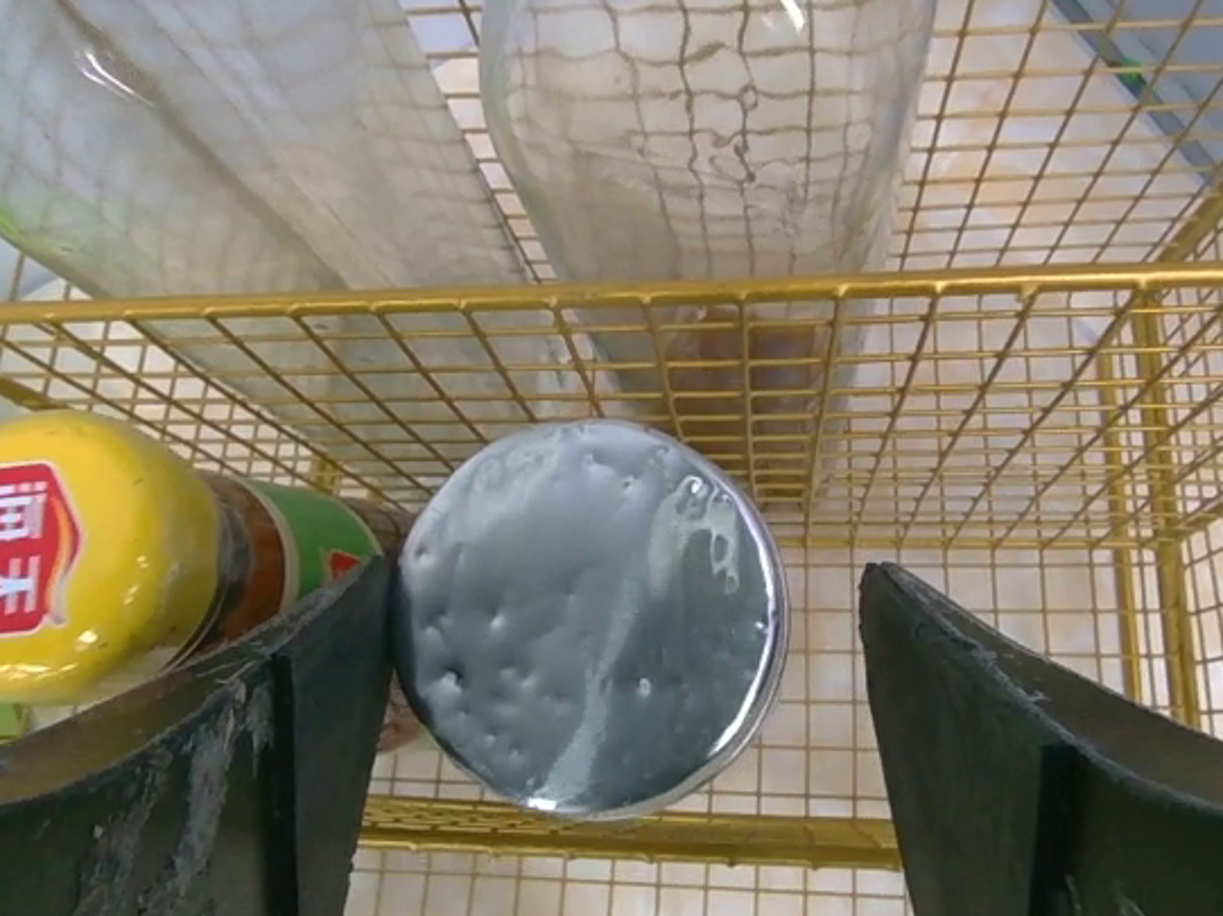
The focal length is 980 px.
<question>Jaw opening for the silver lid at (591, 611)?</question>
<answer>5.6 cm</answer>
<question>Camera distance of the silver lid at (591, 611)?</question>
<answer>13.6 cm</answer>
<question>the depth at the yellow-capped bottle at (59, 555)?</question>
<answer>10.7 cm</answer>
